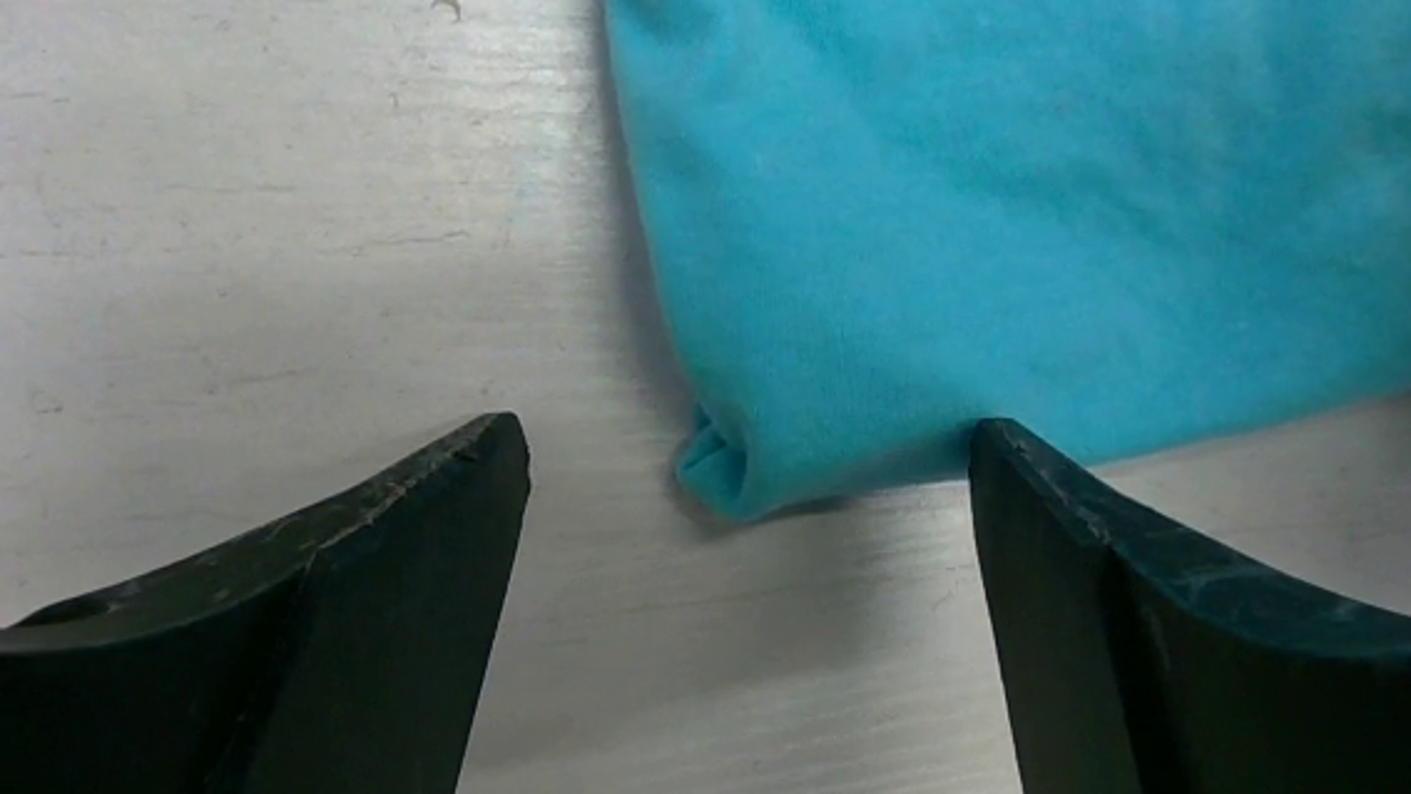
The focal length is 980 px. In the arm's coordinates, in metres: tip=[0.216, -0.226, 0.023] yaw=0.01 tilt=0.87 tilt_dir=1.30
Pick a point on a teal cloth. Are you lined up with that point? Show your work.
Teal cloth: pixel (1108, 83)
Where the gripper would land if lowered vertically: (742, 437)
Offset right in the image ≈ 0.062 m
Offset up in the image ≈ 0.056 m
Image right, in the arm's axes = (cos(yaw), sin(yaw)) = (cos(0.01), sin(0.01)) = (1.000, 0.010)
Image up, in the arm's axes = (-sin(yaw), cos(yaw)) = (-0.010, 1.000)
Move = offset right · image right + offset up · image up = 0.062 · (1.000, 0.010) + 0.056 · (-0.010, 1.000) = (0.061, 0.057) m
New position = tip + move = (0.216, -0.226) + (0.061, 0.057) = (0.277, -0.169) m
Length of the move = √(0.061² + 0.057²) = 0.083 m
Lined up (within 0.02 m)? 0.083 ≥ 0.02, so no
